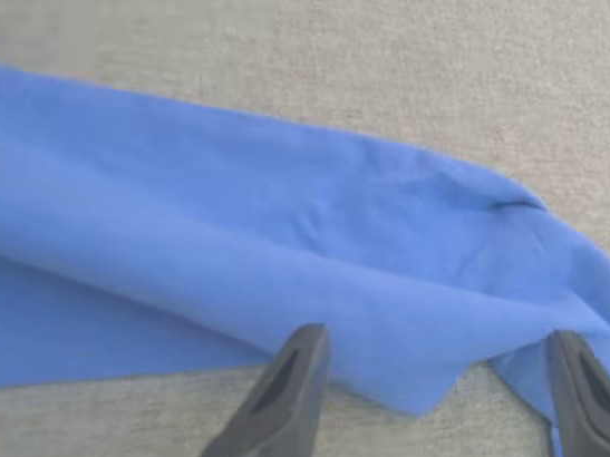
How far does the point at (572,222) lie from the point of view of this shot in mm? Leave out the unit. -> 194
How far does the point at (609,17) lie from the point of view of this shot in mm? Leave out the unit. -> 275
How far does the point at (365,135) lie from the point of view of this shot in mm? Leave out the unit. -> 183
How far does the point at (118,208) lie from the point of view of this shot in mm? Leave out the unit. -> 154
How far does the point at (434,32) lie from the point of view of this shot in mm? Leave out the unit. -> 239
